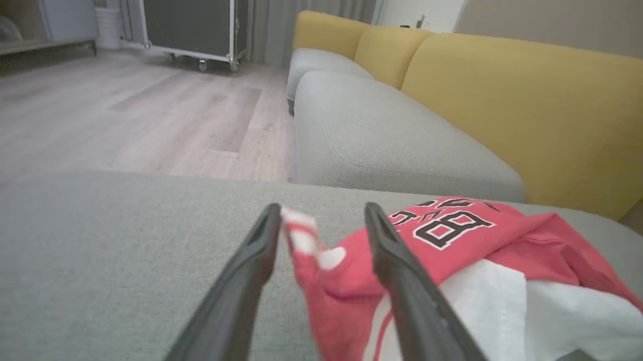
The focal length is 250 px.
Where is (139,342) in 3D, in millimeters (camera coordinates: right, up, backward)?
(-112, -93, -145)

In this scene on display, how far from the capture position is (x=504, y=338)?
15.4 cm

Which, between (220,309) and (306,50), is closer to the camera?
(220,309)

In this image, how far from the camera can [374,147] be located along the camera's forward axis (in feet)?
1.834

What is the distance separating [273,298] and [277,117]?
1.539 meters

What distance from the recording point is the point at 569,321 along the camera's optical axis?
0.168m

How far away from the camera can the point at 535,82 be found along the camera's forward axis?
67.9cm

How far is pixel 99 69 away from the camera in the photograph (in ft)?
5.693

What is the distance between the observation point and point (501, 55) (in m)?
0.819

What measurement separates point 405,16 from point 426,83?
140.0 cm

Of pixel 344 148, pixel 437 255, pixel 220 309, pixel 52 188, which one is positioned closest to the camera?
pixel 220 309

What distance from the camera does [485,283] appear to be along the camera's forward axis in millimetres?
167

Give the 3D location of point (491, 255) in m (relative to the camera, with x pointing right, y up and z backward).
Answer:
(0.132, -0.050, -0.188)

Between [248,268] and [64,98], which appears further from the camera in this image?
[64,98]

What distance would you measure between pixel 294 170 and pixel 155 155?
1.843 feet

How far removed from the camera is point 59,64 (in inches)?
65.86

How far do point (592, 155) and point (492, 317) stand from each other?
668mm

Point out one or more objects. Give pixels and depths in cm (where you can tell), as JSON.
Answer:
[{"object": "yellow backrest", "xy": [527, 101], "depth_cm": 69.7}, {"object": "jersey", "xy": [306, 240]}]
